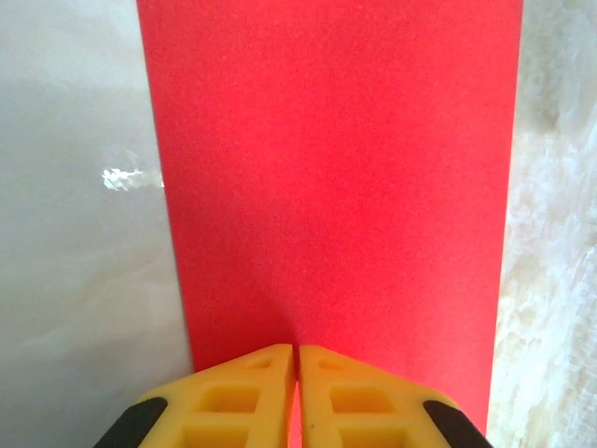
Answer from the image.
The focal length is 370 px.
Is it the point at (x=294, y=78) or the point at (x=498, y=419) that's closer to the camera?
The point at (x=294, y=78).
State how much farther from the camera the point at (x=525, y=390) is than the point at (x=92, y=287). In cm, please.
About 13.9 centimeters.
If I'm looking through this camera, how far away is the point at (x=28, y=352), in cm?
About 6.1 centimeters.
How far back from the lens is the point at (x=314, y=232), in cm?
About 9.1 centimeters.
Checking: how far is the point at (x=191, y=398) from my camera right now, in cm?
About 6.4 centimeters.
